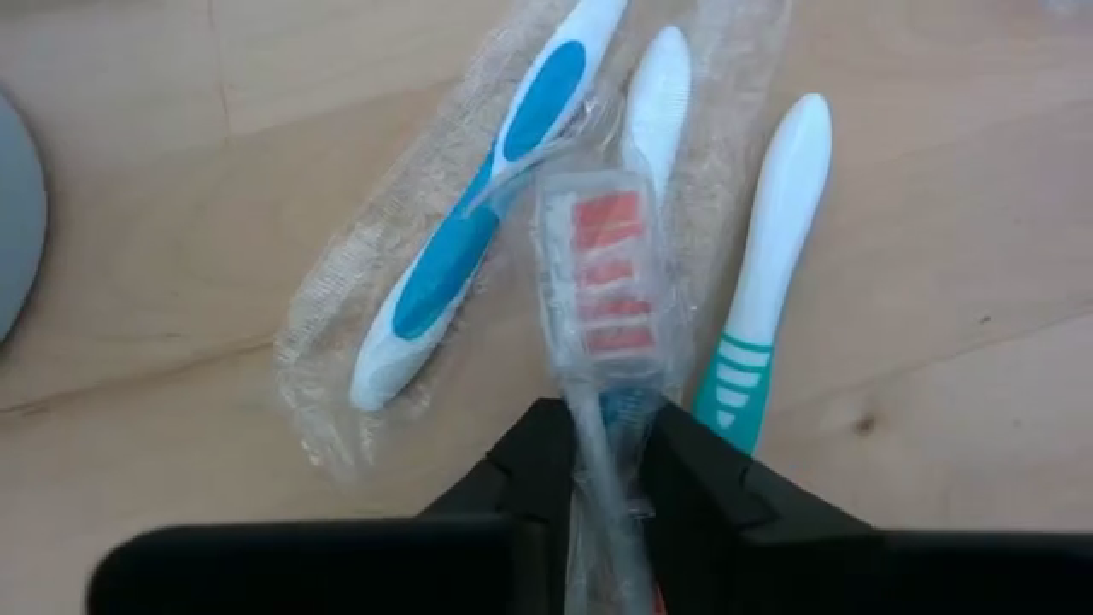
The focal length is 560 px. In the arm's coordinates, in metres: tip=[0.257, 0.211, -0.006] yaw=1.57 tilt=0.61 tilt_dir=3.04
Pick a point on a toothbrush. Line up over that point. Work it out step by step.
Toothbrush: at (730, 404)
Going straight down, the gripper lands at: (602, 410)
Error right in the image ≈ 0.022 m
Error up in the image ≈ 0.000 m
Image right, in the arm's axes = (cos(yaw), sin(yaw)) = (cos(1.57), sin(1.57)) = (0.001, 1.000)
Image up, in the arm's axes = (-sin(yaw), cos(yaw)) = (-1.000, 0.001)
Move = error right * image right + error up * image up = 0.022 * (0.001, 1.000) + 0.000 * (-1.000, 0.001) = (0.000, 0.022) m
Target = tip + move = (0.257, 0.211) + (0.000, 0.022) = (0.257, 0.233) m
Length of the move = sqrt(0.000^2 + 0.022^2) = 0.022 m
Lined up before the move (within 0.02 m)? 0.022 >= 0.02, so no
